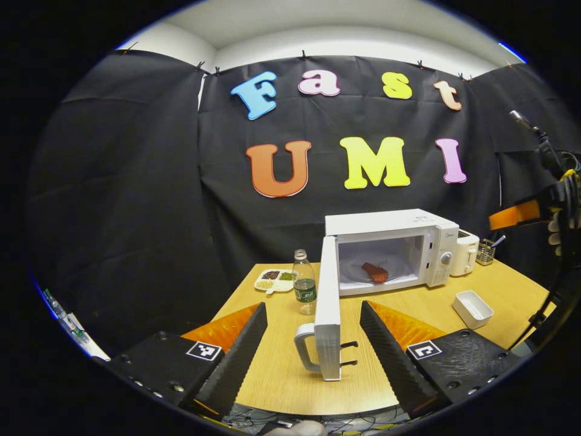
Operator: From where the camera stands, is the surface at (224,148) or the surface at (408,217) closer?
Robot: the surface at (408,217)
Operator: How far away does the surface at (396,112) sit from the point where this was shot? I need it in centimetres.
Robot: 77.1 cm
Operator: I'd like to know the distance between the surface at (304,181) and the surface at (435,201). I need it in centimetres.
Robot: 69.6 cm
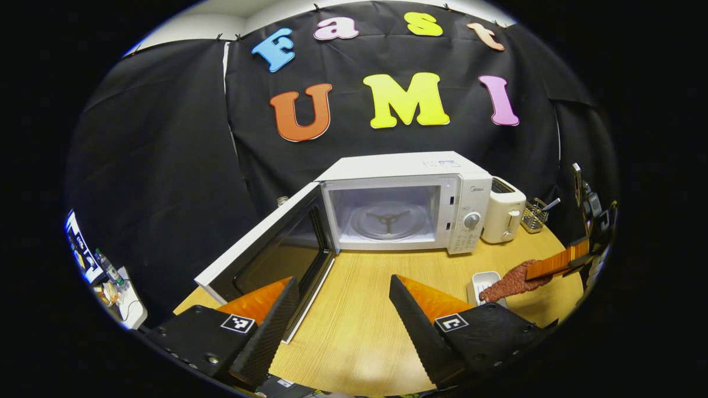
Operator: From where the camera stands, is the surface at (419,208) or the surface at (438,257) closer?
Robot: the surface at (438,257)
Operator: How far away does the surface at (378,220) sit from the point where this was shot? I need it in centimetres.
Robot: 57.1 cm
Operator: I'd like to know the distance between the surface at (298,319) and the surface at (460,77). I need it in centimetres.
Robot: 111.5 cm
